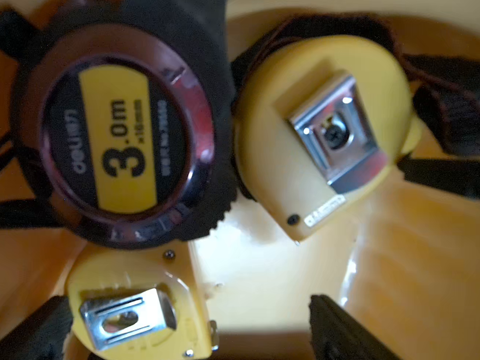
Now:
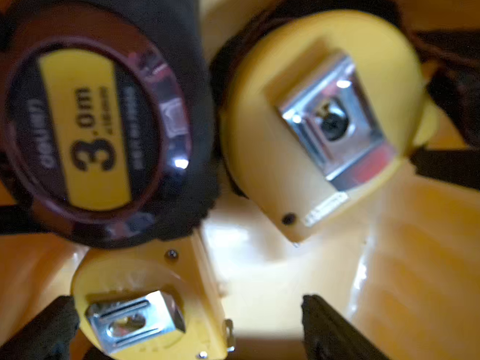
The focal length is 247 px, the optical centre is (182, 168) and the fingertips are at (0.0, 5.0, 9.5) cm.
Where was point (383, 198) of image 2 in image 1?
[372, 200]
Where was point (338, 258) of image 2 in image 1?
[330, 254]
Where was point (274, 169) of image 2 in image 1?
[282, 174]
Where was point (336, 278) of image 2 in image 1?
[328, 273]
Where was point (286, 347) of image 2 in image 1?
[279, 341]
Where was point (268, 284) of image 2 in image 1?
[263, 280]
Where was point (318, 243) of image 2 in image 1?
[314, 241]
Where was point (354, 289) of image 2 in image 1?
[345, 283]
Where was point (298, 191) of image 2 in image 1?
[302, 194]
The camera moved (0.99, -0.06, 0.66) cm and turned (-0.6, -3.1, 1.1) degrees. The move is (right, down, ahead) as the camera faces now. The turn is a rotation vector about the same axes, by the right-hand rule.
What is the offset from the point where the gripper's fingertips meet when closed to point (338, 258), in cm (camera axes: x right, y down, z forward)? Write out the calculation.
In image 1: (330, 254)
Lens distortion: small
Corrected for the turn = (330, 254) rotated by (0.6, 3.1, -1.1) degrees = (350, 251)
Shift in x = 350 - 338 = 12 px
Pixels from centre = 350 - 182 = 168 px
Depth = (focal length * move right - pixels from centre * move ahead) / shift = (247 * 0.99 - 168 * 0.66) / 12 = (244.53 - 110.88) / 12 = 133.65 / 12 = 11.1 cm
Right of the camera: about 7.0 cm
Down from the camera: about 3.8 cm
Offset = (right, down, depth) - fingertips = (7.0, 3.8, 11.1) - (0.0, 5.0, 9.5) = (7.0, -1.2, 1.6) cm
If I closed now, would that point be between the fingertips? no
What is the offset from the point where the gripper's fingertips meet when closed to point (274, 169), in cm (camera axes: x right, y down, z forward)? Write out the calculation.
In image 1: (282, 174)
Lens distortion: small
Corrected for the turn = (282, 174) rotated by (0.6, 3.1, -1.1) degrees = (298, 169)
Shift in x = 298 - 274 = 24 px
Pixels from centre = 298 - 182 = 116 px
Depth = (focal length * move right - pixels from centre * move ahead) / shift = (247 * 0.99 - 116 * 0.66) / 24 = (244.53 - 76.56) / 24 = 167.97 / 24 = 7.0 cm
Right of the camera = (x - centre x) * depth / focal length = (274 - 182) * 7.0 / 247 = 2.6 cm
Down from the camera = (y - centre y) * depth / focal length = (169 - 168) * 7.0 / 247 = 0.0 cm
Offset = (right, down, depth) - fingertips = (2.6, 0.0, 7.0) - (0.0, 5.0, 9.5) = (2.6, -5.0, -2.5) cm
If I closed now, would that point be between the fingertips? no
